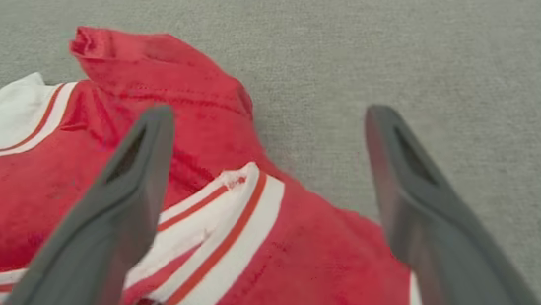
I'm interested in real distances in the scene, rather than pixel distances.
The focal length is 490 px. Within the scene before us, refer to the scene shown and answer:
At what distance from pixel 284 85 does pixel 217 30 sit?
88 mm

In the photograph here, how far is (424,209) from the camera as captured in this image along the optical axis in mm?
82

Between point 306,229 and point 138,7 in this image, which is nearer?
point 306,229

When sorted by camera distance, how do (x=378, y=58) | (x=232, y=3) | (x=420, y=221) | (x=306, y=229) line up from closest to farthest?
1. (x=420, y=221)
2. (x=306, y=229)
3. (x=378, y=58)
4. (x=232, y=3)

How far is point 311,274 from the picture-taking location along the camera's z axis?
17.2 centimetres

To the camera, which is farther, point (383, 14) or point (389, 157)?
point (383, 14)

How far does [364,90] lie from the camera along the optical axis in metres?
0.287

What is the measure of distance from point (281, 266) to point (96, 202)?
9.8 cm

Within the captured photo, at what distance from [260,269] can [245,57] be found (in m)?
0.186

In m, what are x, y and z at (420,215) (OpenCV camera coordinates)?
(0.025, 0.010, 0.082)

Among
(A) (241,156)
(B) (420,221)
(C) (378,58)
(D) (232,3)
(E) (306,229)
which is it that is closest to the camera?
(B) (420,221)

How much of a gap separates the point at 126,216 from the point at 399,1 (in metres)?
0.327

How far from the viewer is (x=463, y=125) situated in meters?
0.261

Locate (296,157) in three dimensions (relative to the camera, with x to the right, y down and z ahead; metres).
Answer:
(0.013, 0.002, 0.257)

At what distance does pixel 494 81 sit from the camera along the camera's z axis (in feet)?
0.929

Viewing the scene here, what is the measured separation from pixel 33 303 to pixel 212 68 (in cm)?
17.5

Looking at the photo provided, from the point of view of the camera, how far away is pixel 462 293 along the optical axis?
7.1 centimetres

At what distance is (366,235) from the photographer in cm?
19.9

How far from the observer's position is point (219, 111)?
21.4 centimetres

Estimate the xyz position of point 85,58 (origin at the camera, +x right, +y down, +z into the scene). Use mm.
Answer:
(-90, -45, 226)

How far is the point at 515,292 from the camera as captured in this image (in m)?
0.069

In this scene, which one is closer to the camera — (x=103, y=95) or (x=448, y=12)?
(x=103, y=95)

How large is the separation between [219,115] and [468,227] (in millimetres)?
149
